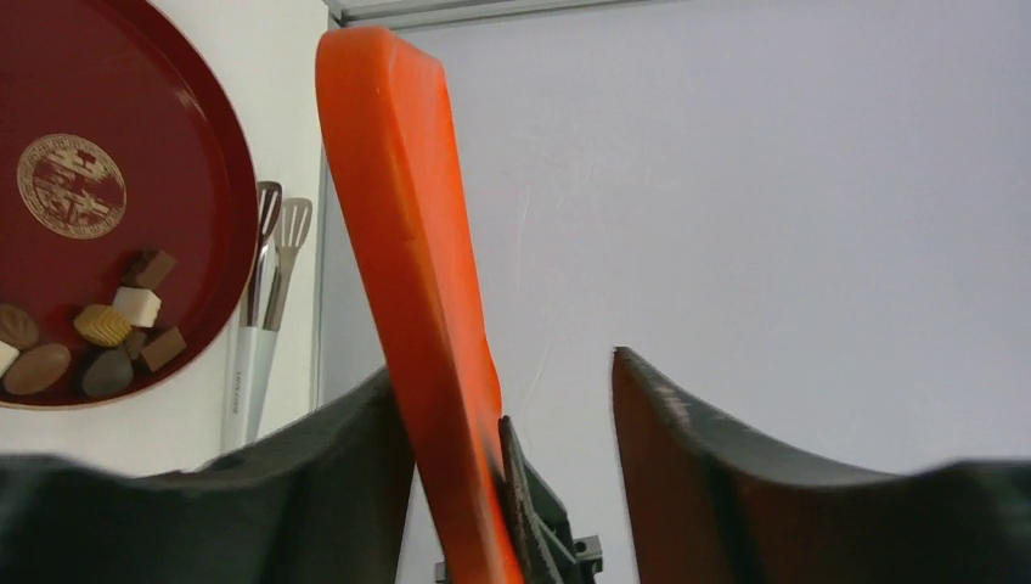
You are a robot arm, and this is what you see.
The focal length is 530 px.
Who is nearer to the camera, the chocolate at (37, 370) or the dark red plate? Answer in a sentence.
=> Between the chocolate at (37, 370) and the dark red plate, the lens is nearest to the chocolate.
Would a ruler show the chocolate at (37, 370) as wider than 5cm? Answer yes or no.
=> No
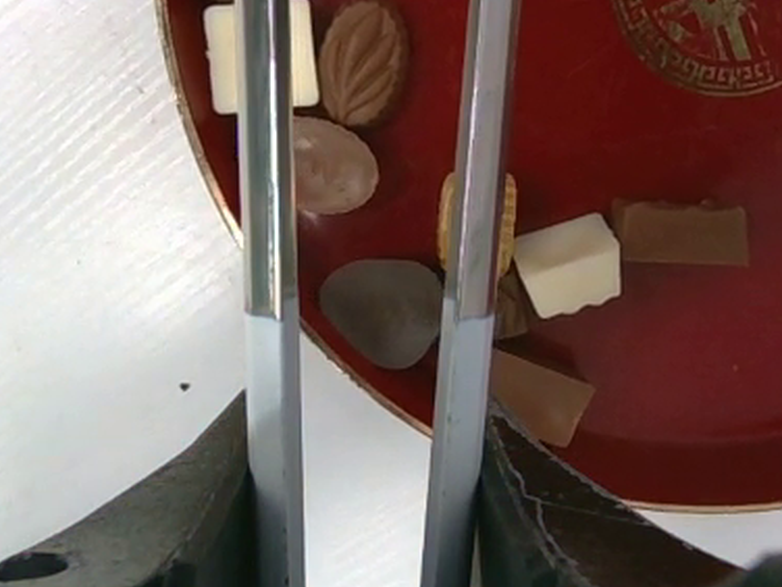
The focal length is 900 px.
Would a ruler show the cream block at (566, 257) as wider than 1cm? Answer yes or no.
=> Yes
